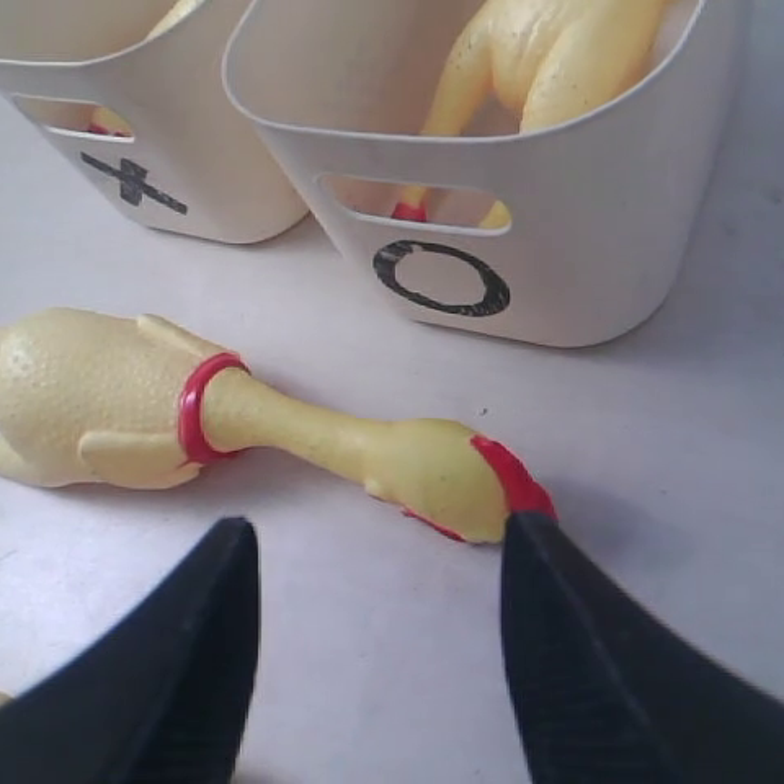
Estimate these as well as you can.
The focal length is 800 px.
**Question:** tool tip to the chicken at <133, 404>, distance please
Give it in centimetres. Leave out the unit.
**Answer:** 26.4

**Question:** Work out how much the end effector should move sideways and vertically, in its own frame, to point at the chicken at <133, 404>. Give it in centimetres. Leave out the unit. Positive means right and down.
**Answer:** [-10.7, 7.3]

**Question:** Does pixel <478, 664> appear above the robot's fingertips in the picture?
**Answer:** no

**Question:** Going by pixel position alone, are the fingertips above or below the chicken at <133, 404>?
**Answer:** below

